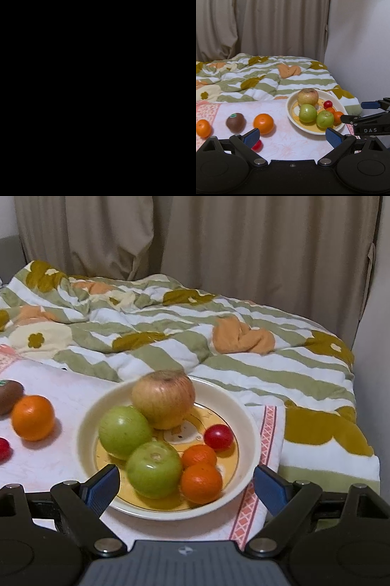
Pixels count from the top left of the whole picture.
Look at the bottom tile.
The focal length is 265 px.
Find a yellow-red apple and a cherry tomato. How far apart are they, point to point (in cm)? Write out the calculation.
Yellow-red apple: at (164, 399), depth: about 27.5 cm
Cherry tomato: at (218, 437), depth: about 28.2 cm
Difference across the image: about 7.0 cm
Depth difference = 28.2 - 27.5 = 0.7 cm
Total distance = sqrt(difference across the image^2 + depth difference^2) = sqrt(7.0^2 + 0.7^2) = 7.0 cm
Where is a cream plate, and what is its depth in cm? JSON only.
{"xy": [248, 415], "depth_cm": 29.9}
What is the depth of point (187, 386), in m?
0.29
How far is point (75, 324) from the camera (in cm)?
96.5
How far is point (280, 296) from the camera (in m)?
1.24
